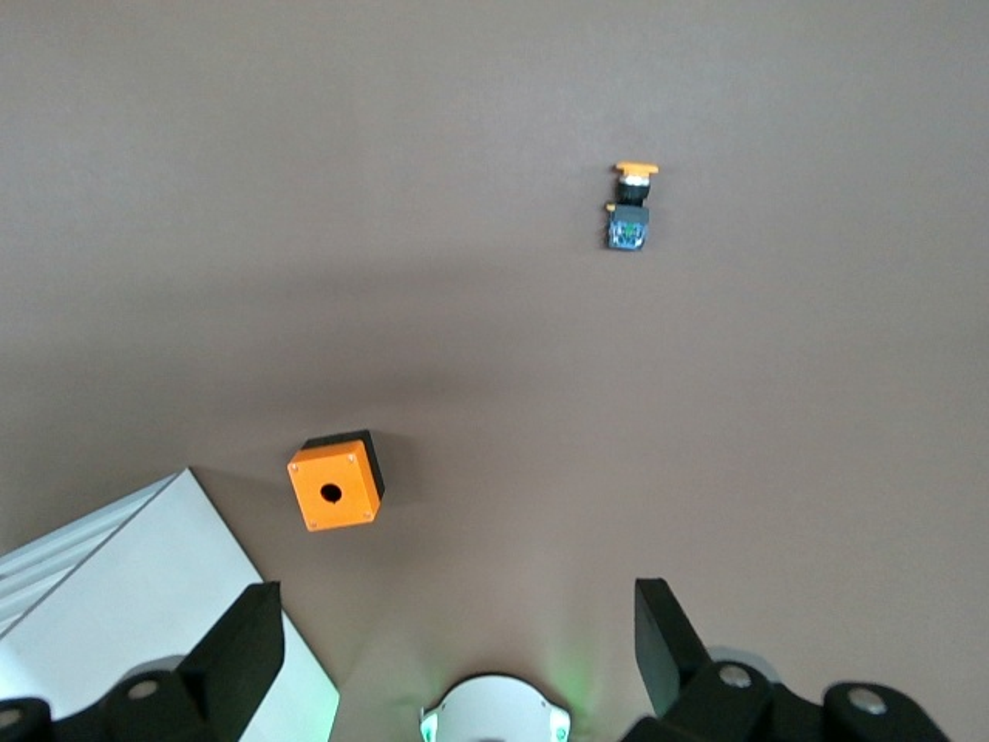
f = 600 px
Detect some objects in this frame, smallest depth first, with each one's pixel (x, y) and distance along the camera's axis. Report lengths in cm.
1. small toy figure: [628, 229]; 55.6 cm
2. orange cube: [337, 481]; 59.8 cm

